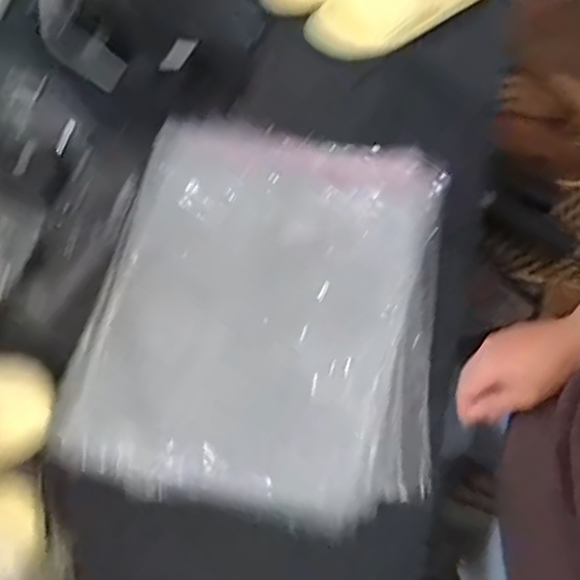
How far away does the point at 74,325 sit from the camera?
2.096ft

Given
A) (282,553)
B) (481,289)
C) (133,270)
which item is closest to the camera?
(282,553)

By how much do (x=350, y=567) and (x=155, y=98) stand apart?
1.917 ft

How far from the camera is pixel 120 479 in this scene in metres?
0.568

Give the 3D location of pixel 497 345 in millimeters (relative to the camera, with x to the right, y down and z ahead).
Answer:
(175, 47, 514)

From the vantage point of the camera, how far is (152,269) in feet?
2.197

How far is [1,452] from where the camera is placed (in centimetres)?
55.7

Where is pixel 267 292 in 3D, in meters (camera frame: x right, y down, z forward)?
(-0.025, 0.003, 0.679)

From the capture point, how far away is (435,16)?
0.802 metres

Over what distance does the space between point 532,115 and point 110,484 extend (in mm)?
1134

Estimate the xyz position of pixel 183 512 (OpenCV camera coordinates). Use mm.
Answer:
(-104, 217, 580)

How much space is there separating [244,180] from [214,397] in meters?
0.244

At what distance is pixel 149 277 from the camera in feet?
2.186

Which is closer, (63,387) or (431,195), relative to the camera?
(63,387)

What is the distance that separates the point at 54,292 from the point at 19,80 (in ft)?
0.958

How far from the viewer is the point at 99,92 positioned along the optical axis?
0.765m

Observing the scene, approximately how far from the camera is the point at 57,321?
2.083ft

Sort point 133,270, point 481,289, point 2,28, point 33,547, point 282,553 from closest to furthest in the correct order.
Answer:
point 33,547 < point 282,553 < point 133,270 < point 2,28 < point 481,289

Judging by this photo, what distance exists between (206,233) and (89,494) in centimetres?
29.8

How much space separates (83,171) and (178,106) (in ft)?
0.463

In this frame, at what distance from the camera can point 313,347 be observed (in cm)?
65.9

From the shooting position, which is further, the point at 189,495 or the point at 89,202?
the point at 89,202
